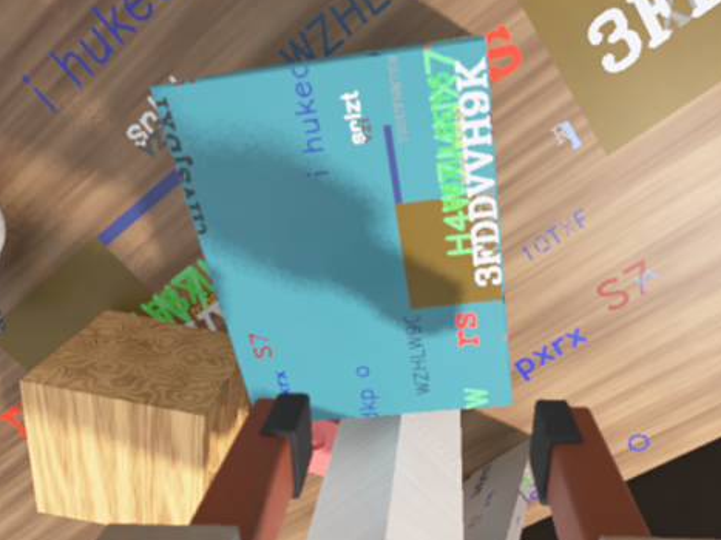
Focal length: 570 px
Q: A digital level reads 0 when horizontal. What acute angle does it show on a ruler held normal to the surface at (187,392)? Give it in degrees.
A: 0
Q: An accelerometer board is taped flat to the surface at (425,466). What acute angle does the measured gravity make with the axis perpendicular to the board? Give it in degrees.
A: 90
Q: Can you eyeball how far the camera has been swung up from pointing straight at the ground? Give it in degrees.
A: 23
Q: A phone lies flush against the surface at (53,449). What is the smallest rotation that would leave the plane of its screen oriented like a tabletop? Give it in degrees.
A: 0
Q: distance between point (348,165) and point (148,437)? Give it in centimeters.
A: 16
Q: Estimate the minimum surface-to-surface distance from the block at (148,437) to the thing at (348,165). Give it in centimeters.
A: 3
